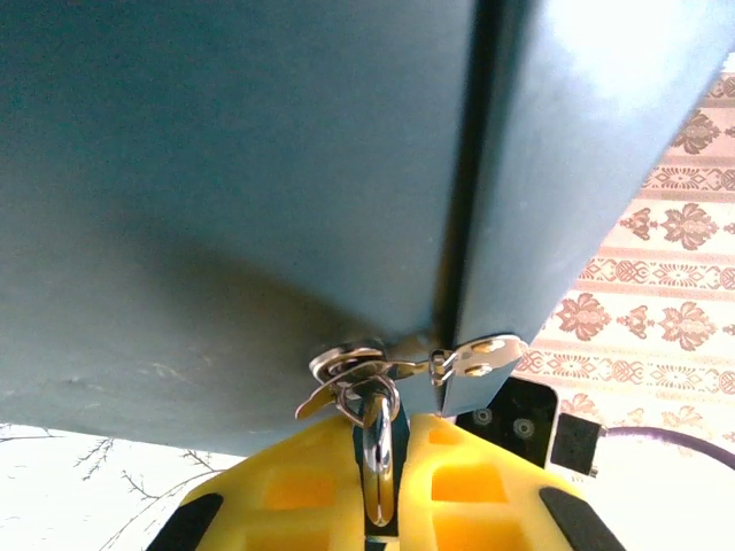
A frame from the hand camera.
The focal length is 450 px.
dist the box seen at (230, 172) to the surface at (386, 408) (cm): 4.8
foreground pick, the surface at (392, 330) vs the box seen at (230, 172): box seen at (230, 172)
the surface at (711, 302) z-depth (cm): 61.2
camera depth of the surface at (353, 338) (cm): 7.1
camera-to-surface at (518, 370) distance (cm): 64.1
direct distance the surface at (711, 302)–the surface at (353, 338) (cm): 71.9
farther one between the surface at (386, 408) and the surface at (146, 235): surface at (386, 408)
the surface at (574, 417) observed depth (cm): 19.6
